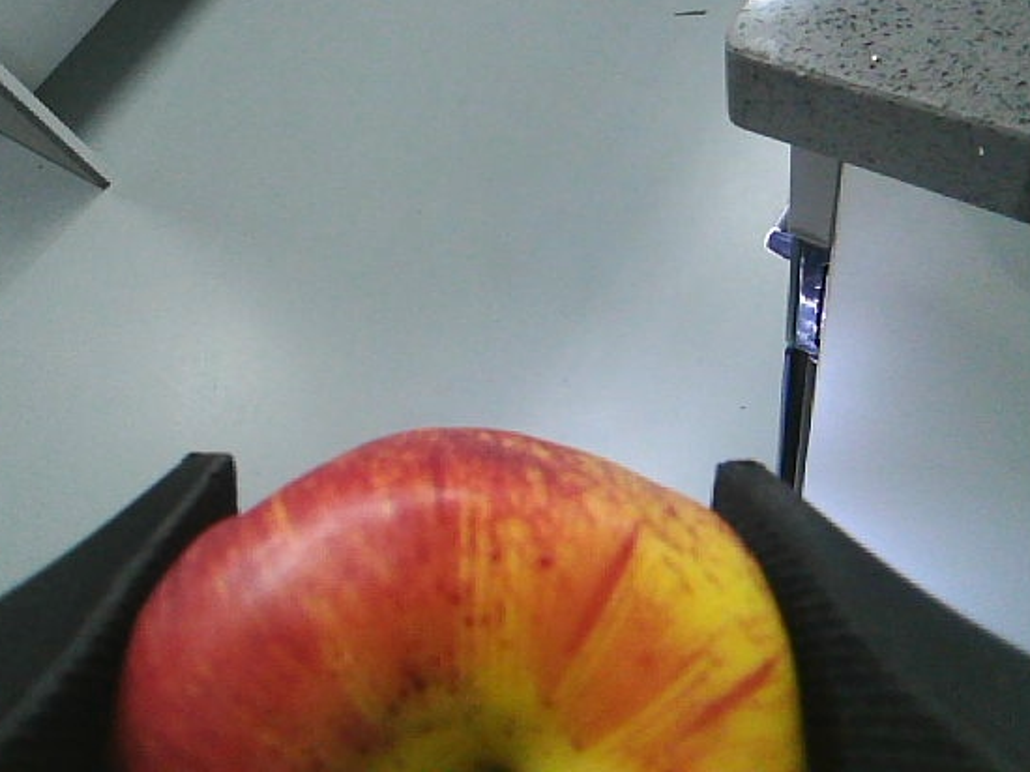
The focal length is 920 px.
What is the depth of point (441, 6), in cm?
152.4
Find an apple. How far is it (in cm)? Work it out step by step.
Position in the image: (454, 598)
Edge pixels: (148, 600), (772, 600)
Span in pixels = 772 - 148 = 624 px
True span: about 5.8 cm
Distance from the camera = focal length * true span / span in pixels = 920 * 5.8 / 624 = 8.6 cm
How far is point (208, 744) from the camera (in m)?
0.078
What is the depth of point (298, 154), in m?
1.446
